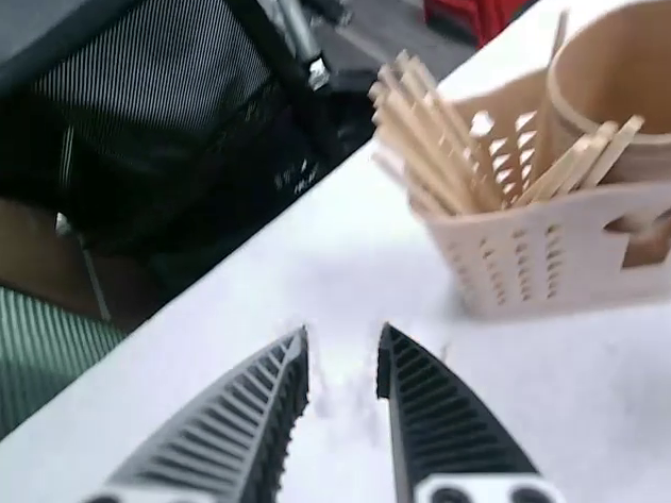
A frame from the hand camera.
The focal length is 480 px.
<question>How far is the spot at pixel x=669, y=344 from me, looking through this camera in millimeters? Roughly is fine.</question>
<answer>283</answer>
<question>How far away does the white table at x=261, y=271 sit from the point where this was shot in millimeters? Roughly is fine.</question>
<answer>414</answer>
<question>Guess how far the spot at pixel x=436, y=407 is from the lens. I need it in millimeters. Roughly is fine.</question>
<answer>97</answer>
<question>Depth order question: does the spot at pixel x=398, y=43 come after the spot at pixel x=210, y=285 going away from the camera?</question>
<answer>yes</answer>
